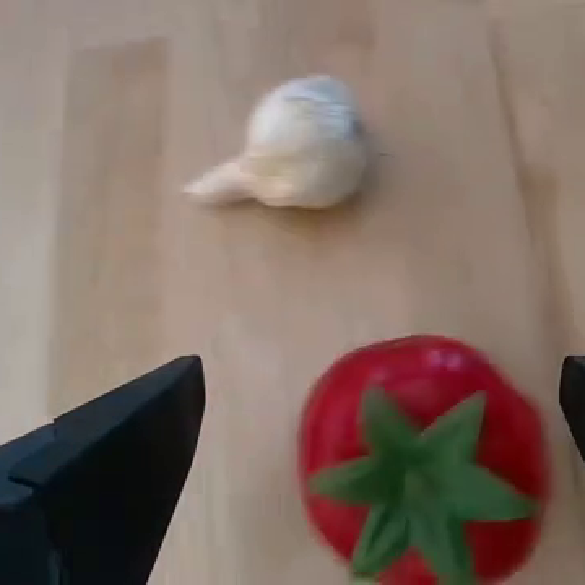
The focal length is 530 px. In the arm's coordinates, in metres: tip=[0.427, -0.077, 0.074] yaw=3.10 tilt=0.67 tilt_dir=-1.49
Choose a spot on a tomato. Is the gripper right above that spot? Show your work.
Tomato: pixel (433, 374)
Where the gripper would land: (386, 396)
Error right in the image ~ 0.012 m
Error up in the image ~ 0.006 m
Image right, in the arm's axes = (cos(yaw), sin(yaw)) = (cos(3.10), sin(3.10)) = (-0.999, 0.042)
Image up, in the arm's axes = (-sin(yaw), cos(yaw)) = (-0.042, -0.999)
Move = error right * image right + error up * image up = 0.012 * (-0.999, 0.042) + 0.006 * (-0.042, -0.999) = (-0.012, -0.005) m
Target = tip + move = (0.427, -0.077) + (-0.012, -0.005) = (0.415, -0.082) m
Length of the move = sqrt((-0.012)**2 + (-0.005)**2) = 0.013 m
Lined up (within 0.02 m)? 0.013 < 0.02, so yes
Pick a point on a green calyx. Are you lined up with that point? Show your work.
Green calyx: pixel (424, 488)
Where the gripper would land: (386, 396)
Error right in the image ~ 0.008 m
Error up in the image ~ -0.020 m
Image right, in the arm's axes = (cos(yaw), sin(yaw)) = (cos(3.10), sin(3.10)) = (-0.999, 0.042)
Image up, in the arm's axes = (-sin(yaw), cos(yaw)) = (-0.042, -0.999)
Move = error right * image right + error up * image up = 0.008 * (-0.999, 0.042) + (-0.020) * (-0.042, -0.999) = (-0.007, 0.020) m
Target = tip + move = (0.427, -0.077) + (-0.007, 0.020) = (0.420, -0.057) m
Length of the move = sqrt((-0.007)**2 + 0.020**2) = 0.021 m
Lined up (within 0.02 m)? 0.021 >= 0.02, so no
